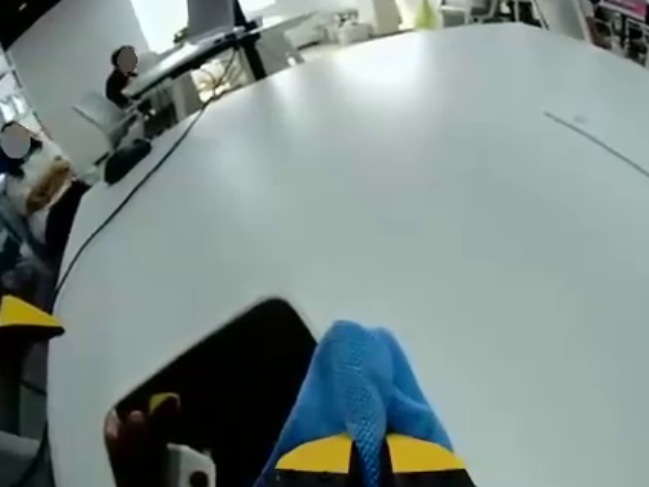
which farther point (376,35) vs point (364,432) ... point (376,35)
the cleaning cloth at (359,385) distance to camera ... 10.9 centimetres
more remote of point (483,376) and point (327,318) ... point (327,318)
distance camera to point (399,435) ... 9.4 centimetres
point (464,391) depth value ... 12.4 centimetres
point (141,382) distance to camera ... 17.2 centimetres
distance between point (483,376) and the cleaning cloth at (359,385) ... 6.4 centimetres
